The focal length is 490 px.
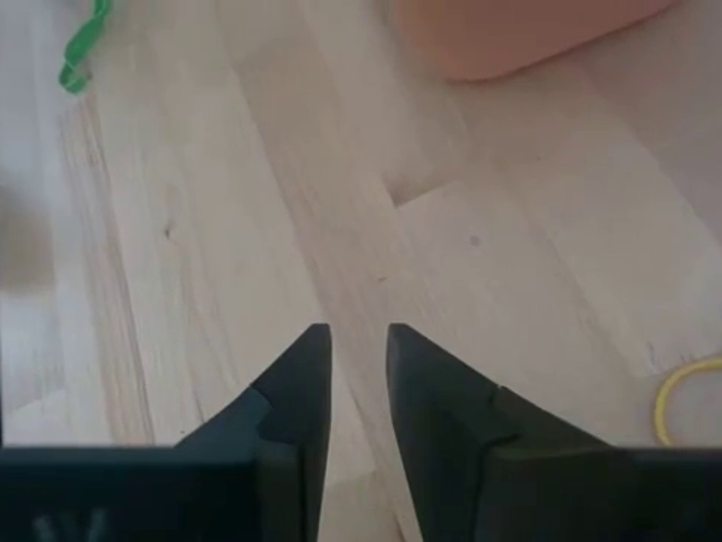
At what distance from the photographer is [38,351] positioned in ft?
0.799

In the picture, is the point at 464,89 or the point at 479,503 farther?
the point at 464,89

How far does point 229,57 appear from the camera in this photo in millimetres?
274

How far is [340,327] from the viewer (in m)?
0.204

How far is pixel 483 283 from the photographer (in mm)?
195

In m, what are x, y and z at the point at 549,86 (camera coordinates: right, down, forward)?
(0.079, -0.078, 0.214)

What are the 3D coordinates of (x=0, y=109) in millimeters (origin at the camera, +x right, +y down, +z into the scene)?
(-257, -116, 323)

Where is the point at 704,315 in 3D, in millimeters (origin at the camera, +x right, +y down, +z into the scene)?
(113, 15, 172)

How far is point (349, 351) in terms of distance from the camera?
7.85 inches

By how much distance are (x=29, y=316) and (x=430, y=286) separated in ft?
0.717

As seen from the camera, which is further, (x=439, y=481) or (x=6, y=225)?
(x=6, y=225)

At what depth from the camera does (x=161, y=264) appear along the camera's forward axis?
0.240m

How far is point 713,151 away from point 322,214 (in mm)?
151

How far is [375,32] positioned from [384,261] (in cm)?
12.5

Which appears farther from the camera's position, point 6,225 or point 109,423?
point 6,225

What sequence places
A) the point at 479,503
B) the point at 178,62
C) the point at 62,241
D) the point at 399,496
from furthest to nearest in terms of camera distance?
the point at 178,62 → the point at 62,241 → the point at 399,496 → the point at 479,503

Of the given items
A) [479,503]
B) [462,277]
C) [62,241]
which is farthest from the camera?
[62,241]

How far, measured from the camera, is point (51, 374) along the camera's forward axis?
23.6 cm

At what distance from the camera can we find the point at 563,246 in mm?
191

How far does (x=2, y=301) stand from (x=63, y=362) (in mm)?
67

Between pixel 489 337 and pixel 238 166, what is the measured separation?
148 mm

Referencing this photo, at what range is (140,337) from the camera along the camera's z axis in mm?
229

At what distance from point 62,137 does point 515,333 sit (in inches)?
11.42
